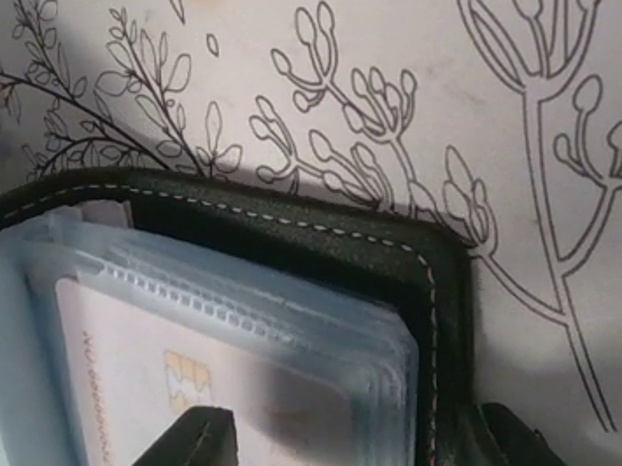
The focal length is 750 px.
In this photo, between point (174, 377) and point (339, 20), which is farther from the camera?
point (174, 377)

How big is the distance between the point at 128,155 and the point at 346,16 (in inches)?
2.11

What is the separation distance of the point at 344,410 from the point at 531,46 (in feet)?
0.164

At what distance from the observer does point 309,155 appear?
0.329 feet

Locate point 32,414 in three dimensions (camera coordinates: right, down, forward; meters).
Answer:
(-0.045, 0.029, 0.127)

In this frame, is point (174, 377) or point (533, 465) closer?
point (533, 465)

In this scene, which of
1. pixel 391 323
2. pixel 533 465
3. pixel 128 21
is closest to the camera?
pixel 533 465

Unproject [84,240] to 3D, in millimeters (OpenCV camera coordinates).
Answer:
(-34, 1, 117)

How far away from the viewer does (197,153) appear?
11.6 cm

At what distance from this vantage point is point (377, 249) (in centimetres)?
9.5

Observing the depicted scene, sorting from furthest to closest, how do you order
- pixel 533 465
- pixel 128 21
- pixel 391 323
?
pixel 128 21, pixel 391 323, pixel 533 465

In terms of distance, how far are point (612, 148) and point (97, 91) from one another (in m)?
0.087

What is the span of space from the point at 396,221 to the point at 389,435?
1.05 inches

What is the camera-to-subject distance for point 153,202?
11.9 cm

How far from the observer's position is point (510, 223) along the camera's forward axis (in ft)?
0.276

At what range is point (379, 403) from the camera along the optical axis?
0.094 meters

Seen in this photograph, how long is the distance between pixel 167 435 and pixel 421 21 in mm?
54

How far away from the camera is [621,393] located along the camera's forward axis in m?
0.082

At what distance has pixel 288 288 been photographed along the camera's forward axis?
103 millimetres

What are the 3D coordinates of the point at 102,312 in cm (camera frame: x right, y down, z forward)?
(-3.2, 1.2, 11.7)

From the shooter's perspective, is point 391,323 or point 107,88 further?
point 107,88

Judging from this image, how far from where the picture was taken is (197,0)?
10.5 cm

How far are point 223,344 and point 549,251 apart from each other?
0.046 m
